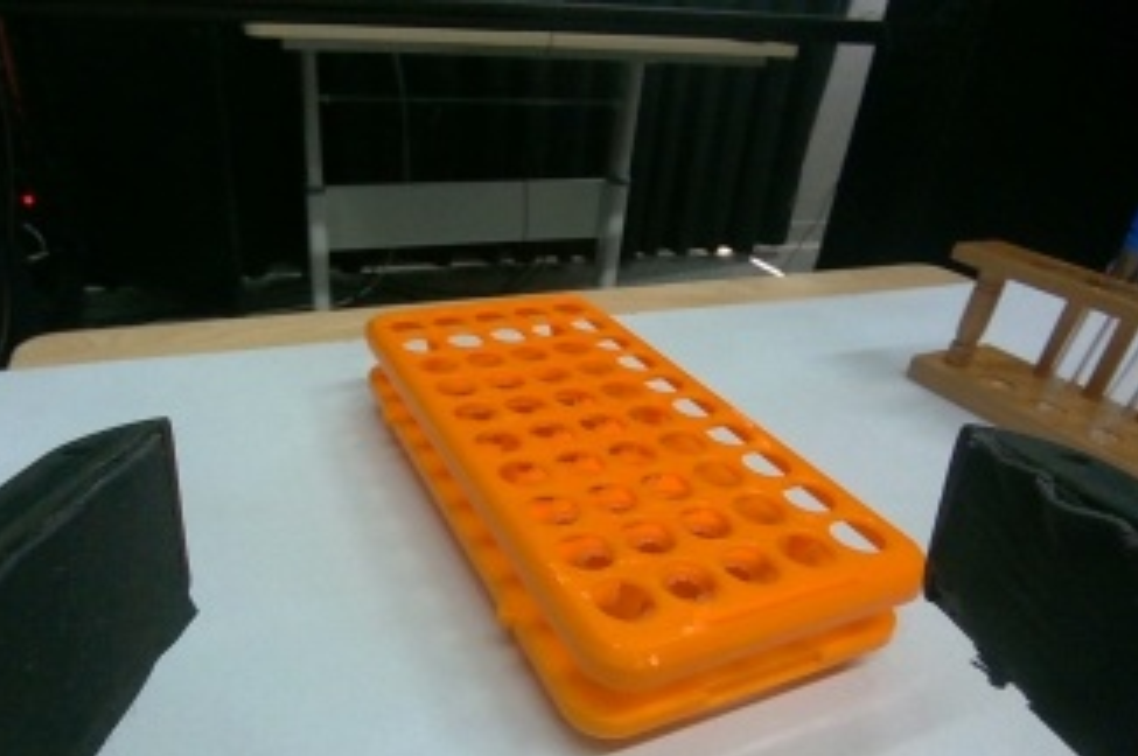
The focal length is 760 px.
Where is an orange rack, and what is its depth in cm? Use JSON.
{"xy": [698, 575], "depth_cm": 23.2}
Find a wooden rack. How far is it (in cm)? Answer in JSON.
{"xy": [1010, 390], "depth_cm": 43.1}
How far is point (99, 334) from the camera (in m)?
0.51
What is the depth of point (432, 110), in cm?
202.2
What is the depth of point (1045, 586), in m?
0.07
